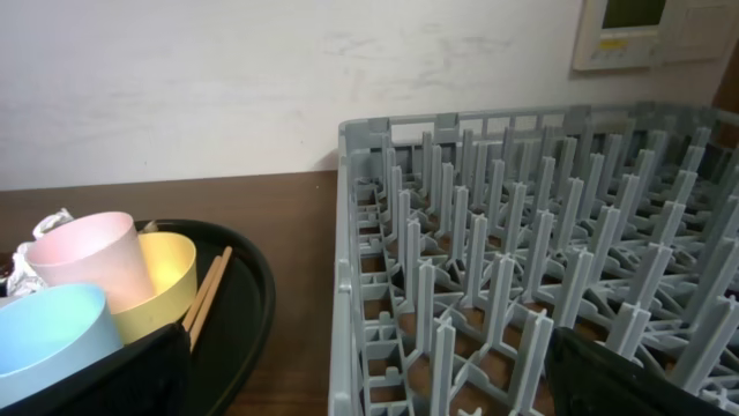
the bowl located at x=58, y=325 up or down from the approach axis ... down
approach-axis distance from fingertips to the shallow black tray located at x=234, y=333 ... 6.8 inches
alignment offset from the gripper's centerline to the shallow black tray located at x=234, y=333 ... left 4.5 inches, then down 6.3 inches
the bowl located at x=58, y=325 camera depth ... 10.1 inches
